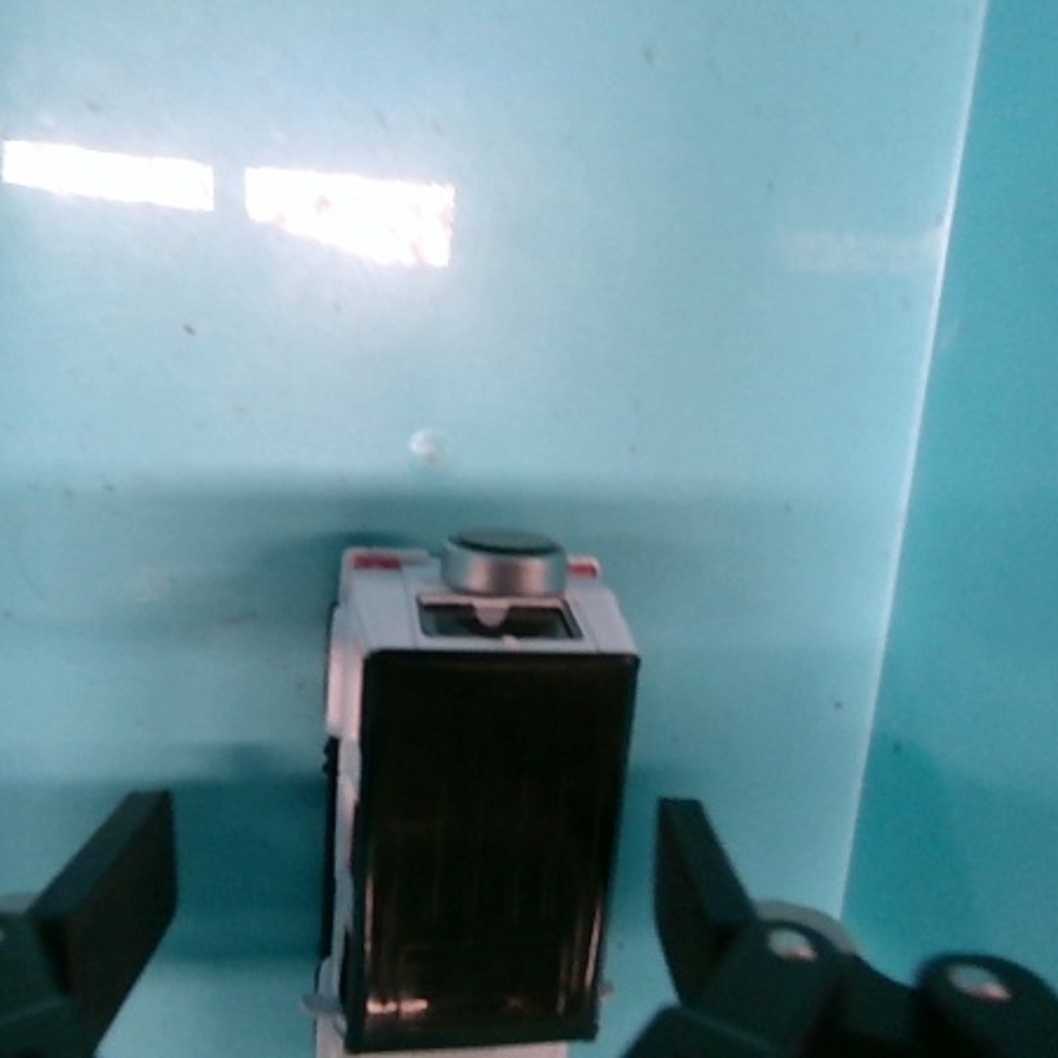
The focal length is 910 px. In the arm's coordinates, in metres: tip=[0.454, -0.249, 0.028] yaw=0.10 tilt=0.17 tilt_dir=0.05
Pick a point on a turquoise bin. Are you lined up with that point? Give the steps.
Turquoise bin: pixel (1040, 404)
Where the gripper would land: (422, 829)
Offset right in the picture ≈ 0.119 m
Offset up in the picture ≈ 0.075 m
Picture right, in the arm's axes = (cos(yaw), sin(yaw)) = (cos(0.10), sin(0.10)) = (0.995, 0.100)
Picture up, in the arm's axes = (-sin(yaw), cos(yaw)) = (-0.100, 0.995)
Move = offset right × picture right + offset up × picture up = 0.119 × (0.995, 0.100) + 0.075 × (-0.100, 0.995) = (0.111, 0.087) m
Goal = tip + move = (0.454, -0.249) + (0.111, 0.087) = (0.565, -0.162) m
Distance to move = √(0.111² + 0.087²) = 0.141 m
Lined up (within 0.02 m)? 0.141 ≥ 0.02, so no
